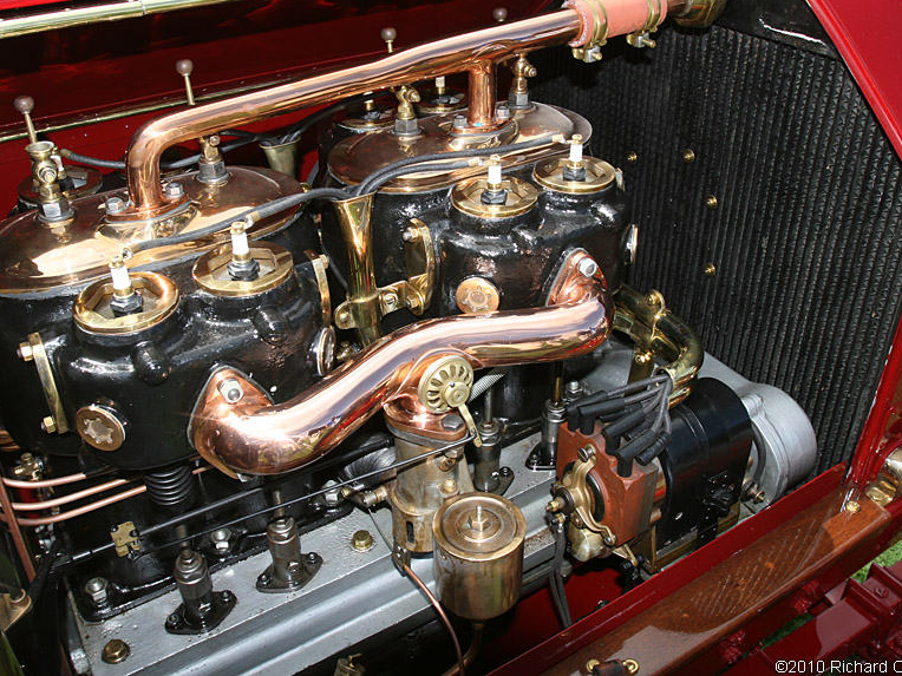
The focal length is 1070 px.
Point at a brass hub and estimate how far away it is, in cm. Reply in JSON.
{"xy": [139, 321], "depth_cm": 74.9}
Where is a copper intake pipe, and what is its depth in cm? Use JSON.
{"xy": [417, 67], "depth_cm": 89.2}
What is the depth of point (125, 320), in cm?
74.8
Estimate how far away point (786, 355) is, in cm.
107.9
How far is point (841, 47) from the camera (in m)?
0.925
